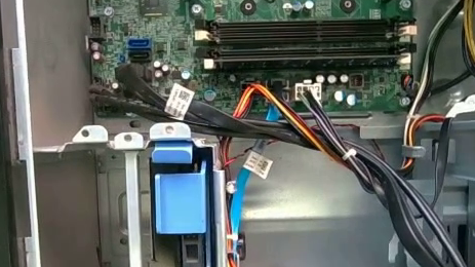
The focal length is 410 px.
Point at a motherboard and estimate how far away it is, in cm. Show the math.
Pixel: (291, 7)
Edges: (90, 18), (412, 18)
Apparent size = 412 - 90 = 322 px
Physical size: about 24.0 cm
Distance from the camera = focal length * physical size / apparent size = 410 * 24.0 / 322 = 30.6 cm
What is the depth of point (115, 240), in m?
0.334
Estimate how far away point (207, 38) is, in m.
0.290
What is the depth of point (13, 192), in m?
0.163
